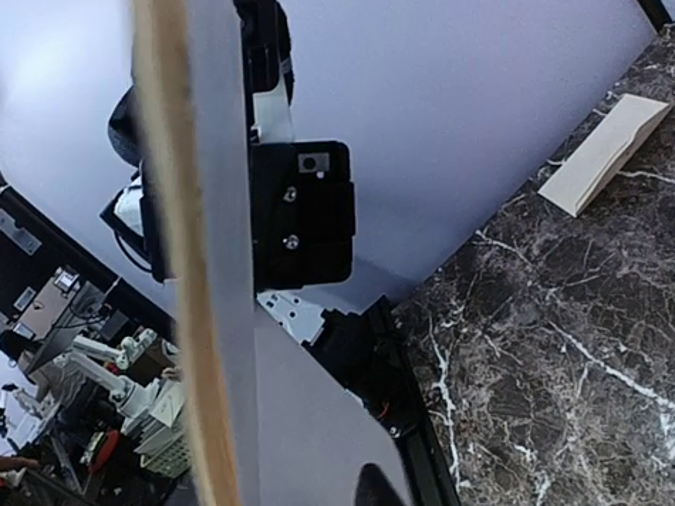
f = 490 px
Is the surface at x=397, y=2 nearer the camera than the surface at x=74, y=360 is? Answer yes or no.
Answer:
Yes
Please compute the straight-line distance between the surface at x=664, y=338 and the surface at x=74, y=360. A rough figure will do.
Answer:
1355 millimetres
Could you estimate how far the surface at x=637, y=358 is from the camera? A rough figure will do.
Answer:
396 millimetres
